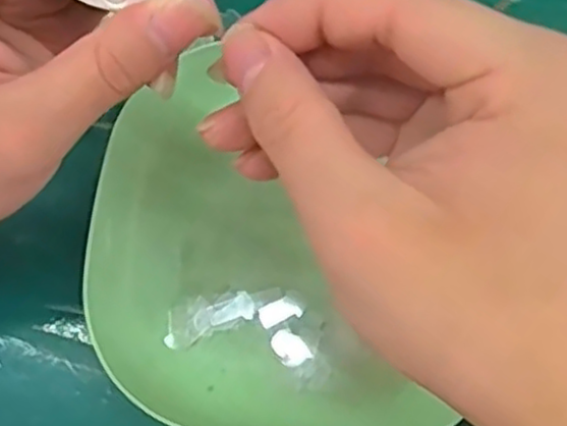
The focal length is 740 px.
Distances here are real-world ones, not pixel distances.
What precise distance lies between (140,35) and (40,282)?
140 mm

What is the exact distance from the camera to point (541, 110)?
0.151 meters

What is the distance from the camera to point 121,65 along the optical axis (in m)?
0.180

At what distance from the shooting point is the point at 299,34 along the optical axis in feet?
0.583

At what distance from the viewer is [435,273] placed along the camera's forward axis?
0.158m

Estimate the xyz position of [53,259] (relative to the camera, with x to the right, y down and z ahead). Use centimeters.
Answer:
(-9.0, 1.8, 28.5)

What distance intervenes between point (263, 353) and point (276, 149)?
122 mm

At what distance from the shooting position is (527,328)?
0.536ft

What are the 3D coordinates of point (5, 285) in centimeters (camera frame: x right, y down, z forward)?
(-10.8, 2.8, 28.3)

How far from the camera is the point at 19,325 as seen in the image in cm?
28.2

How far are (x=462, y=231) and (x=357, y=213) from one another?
21 millimetres

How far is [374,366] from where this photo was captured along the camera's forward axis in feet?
0.883

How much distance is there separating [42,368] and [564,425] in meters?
0.185

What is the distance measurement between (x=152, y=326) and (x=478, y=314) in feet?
0.452

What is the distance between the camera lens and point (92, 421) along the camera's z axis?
0.886ft

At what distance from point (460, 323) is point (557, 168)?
37mm

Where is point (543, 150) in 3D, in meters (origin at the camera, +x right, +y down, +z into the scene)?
(0.051, -0.013, 0.153)

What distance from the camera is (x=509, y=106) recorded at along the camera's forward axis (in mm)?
153
